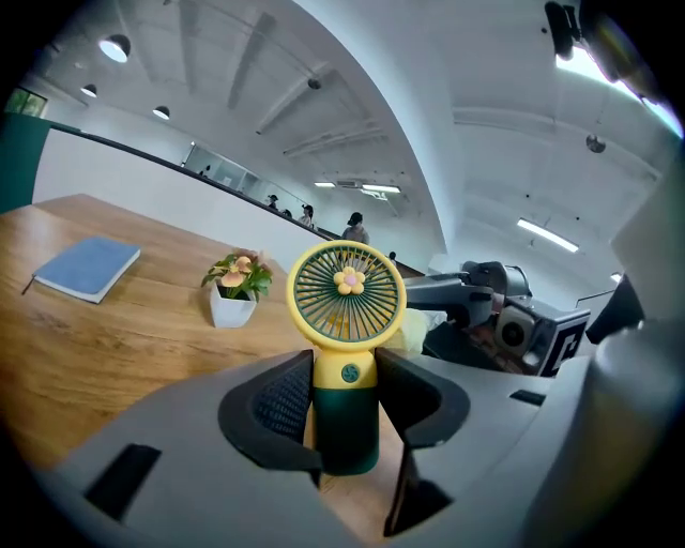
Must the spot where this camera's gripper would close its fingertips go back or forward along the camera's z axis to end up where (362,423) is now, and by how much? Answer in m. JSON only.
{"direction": "back", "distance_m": 0.038}

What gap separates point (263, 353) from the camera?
24.5cm

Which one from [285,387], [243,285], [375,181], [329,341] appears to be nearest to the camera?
[285,387]

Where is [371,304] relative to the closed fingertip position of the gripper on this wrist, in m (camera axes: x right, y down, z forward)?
(0.010, -0.035, -0.015)

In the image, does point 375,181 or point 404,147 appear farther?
point 375,181

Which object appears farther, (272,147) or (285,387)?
(272,147)

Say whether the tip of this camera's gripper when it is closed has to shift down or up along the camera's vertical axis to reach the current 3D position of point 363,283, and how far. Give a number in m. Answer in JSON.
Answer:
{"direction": "up", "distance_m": 0.047}

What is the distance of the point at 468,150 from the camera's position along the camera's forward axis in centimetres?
175.1

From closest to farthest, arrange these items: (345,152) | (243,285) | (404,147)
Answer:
(243,285) → (404,147) → (345,152)

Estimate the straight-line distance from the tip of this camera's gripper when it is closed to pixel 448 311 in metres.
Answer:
0.09

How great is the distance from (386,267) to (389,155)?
389.3cm

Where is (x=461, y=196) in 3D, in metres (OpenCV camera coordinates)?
(2.428, -1.559, 2.666)

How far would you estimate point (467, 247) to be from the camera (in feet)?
10.31

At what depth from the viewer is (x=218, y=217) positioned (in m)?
0.60

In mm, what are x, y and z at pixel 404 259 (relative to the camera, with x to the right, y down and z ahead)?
(1700, -375, 4264)

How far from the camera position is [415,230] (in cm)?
424.1

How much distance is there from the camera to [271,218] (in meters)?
0.76

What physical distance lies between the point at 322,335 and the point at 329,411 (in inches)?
1.79

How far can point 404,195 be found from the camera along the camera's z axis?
3992mm

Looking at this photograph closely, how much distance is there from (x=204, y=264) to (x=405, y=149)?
1886mm

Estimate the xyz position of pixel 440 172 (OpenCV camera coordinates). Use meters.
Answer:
(1.379, -1.408, 1.853)

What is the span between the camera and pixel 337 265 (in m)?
0.10

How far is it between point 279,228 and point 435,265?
3.93 m

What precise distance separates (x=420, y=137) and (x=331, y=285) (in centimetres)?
204.5

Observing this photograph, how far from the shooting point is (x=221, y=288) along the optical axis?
9.51 inches

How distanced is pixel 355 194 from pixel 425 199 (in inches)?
129.13

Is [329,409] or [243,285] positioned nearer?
[329,409]
